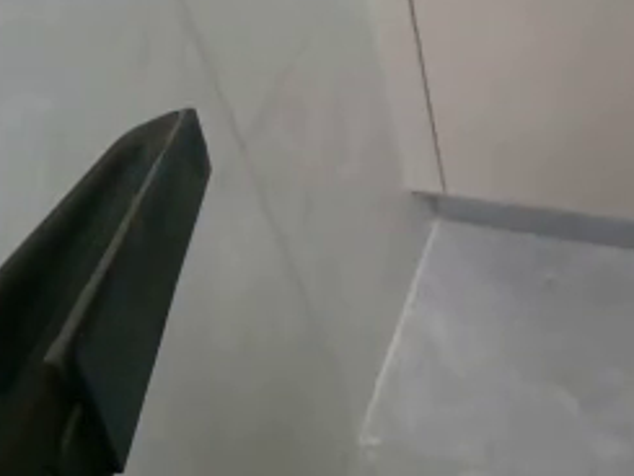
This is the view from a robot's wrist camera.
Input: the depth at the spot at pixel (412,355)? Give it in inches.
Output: ~32.6 in
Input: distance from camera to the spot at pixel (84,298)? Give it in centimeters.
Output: ~10.2 cm
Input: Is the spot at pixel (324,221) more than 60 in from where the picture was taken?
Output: no
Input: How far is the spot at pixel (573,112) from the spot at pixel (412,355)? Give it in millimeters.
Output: ~314 mm
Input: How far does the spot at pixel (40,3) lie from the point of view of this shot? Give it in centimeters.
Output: ~36.3 cm
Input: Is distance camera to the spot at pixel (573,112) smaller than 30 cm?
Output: no
